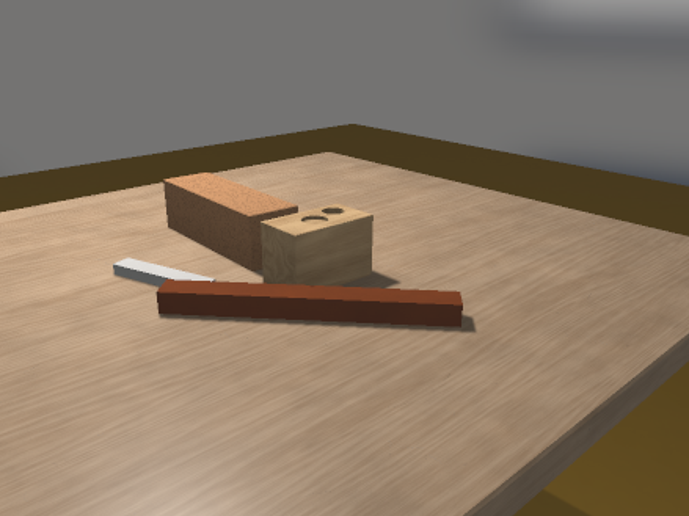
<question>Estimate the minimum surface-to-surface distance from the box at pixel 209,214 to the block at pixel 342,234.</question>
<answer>1.0in</answer>
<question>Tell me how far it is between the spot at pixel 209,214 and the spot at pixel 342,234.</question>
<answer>6.1in</answer>
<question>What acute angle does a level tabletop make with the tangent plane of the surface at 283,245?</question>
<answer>90 deg</answer>
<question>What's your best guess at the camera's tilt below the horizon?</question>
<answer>21 deg</answer>
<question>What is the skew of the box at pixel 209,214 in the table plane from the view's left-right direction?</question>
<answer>49 deg</answer>
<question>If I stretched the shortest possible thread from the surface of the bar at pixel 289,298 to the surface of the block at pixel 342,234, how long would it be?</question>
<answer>0.4in</answer>
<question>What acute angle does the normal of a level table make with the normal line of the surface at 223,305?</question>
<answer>90 deg</answer>
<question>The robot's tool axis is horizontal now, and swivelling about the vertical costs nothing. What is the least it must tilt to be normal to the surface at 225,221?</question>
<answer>0 deg</answer>
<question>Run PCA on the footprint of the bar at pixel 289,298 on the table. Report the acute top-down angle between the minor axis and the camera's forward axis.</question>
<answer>4 deg</answer>
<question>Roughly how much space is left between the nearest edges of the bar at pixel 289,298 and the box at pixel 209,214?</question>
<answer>2.7in</answer>
